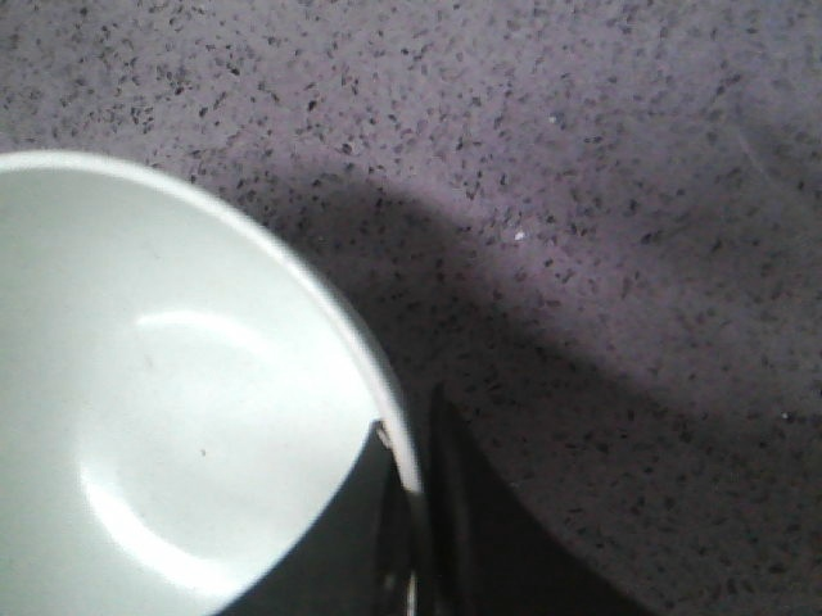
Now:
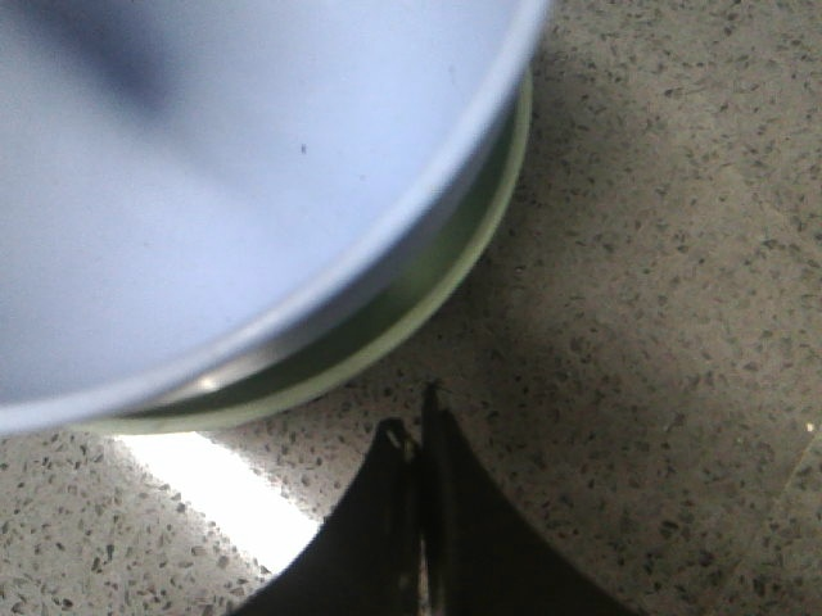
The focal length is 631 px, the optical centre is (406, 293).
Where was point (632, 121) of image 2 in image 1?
[607, 285]
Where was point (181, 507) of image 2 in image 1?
out of view
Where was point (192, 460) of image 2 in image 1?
out of view
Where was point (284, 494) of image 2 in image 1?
out of view
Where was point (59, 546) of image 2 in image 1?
out of view
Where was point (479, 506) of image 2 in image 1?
on the gripper
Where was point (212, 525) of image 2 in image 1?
out of view
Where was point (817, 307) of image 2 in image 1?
out of view
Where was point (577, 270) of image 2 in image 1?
[570, 482]
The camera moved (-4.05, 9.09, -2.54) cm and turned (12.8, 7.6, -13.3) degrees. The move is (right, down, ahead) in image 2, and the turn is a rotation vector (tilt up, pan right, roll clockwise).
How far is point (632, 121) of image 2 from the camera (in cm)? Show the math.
In image 1: (607, 285)
Lens distortion: small
Corrected for the turn = (607, 285) rotated by (-12.8, -7.6, 13.3) degrees = (503, 462)
Shift in y = 462 - 121 = 341 px
Pixels from centre = 462 - 293 = 169 px
Depth = (focal length * move down - pixels from centre * move ahead) / shift = (631 * 9.09 - 169 * (-2.54)) / 341 = (5735.79 - (-429.26)) / 341 = 6165.05 / 341 = 18.1 cm
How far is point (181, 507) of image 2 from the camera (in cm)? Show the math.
In image 1: out of view, so can't triangulate
Estimated depth ~ 15.3 cm
